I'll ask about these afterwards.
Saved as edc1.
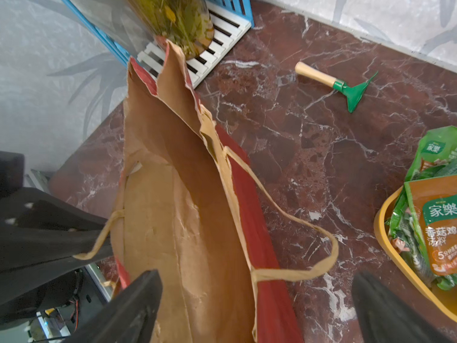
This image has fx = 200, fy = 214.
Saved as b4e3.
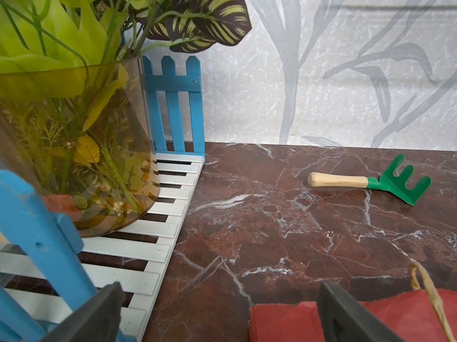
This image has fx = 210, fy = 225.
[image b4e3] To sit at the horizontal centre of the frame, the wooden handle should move left.
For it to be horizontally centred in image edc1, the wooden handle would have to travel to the left.
